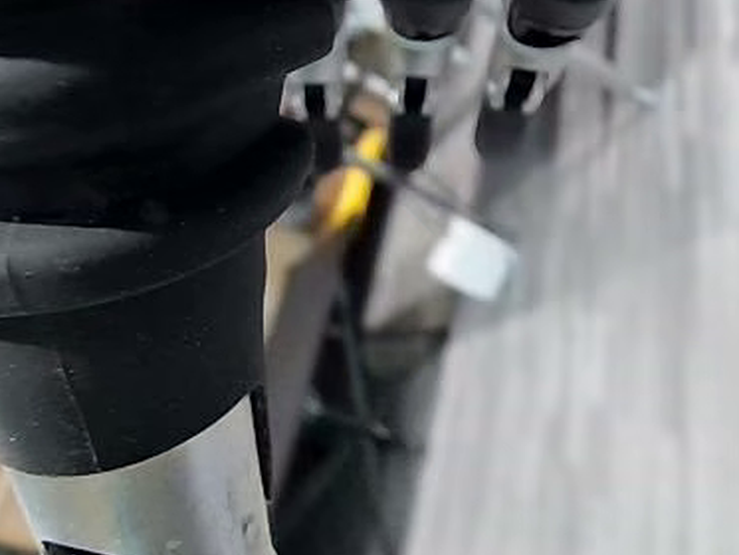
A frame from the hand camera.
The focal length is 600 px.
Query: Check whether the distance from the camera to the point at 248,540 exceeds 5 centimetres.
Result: yes
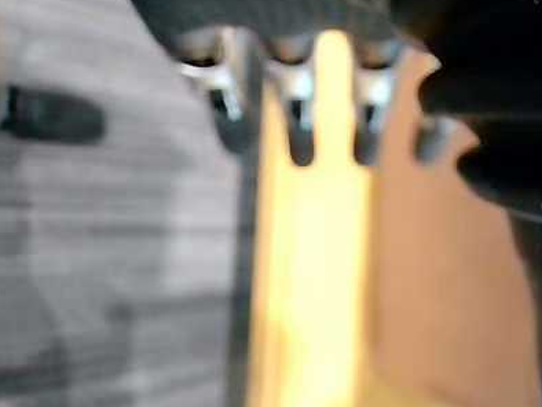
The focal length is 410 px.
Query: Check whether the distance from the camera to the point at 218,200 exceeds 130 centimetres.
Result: no
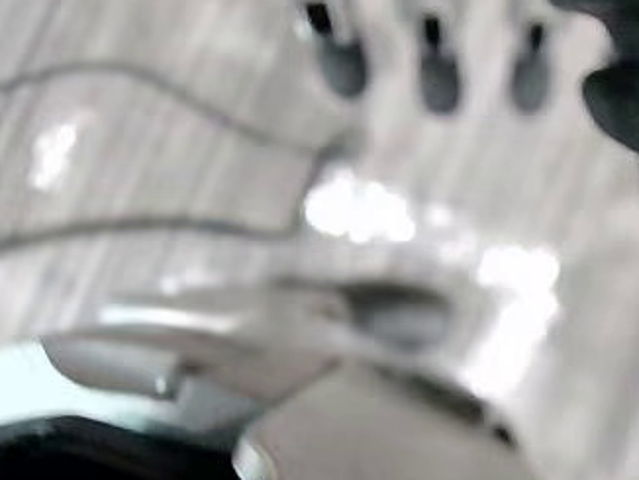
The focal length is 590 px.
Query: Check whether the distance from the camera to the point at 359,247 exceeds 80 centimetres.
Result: no
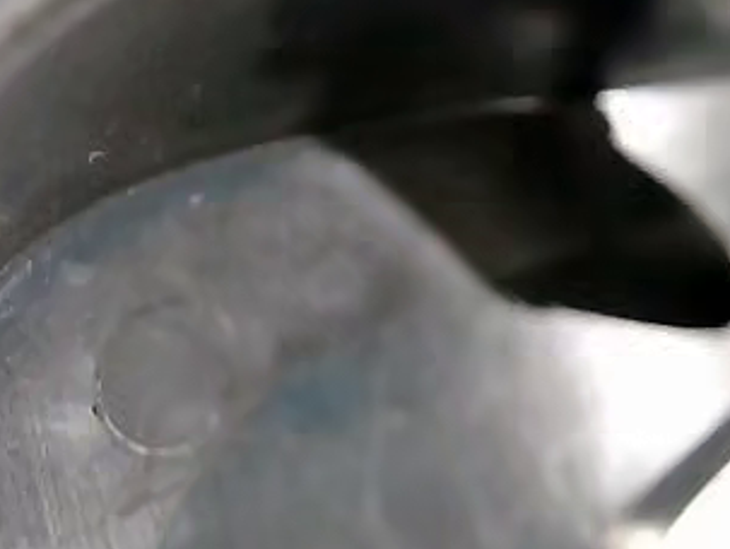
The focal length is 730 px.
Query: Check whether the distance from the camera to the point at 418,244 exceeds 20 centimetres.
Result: no
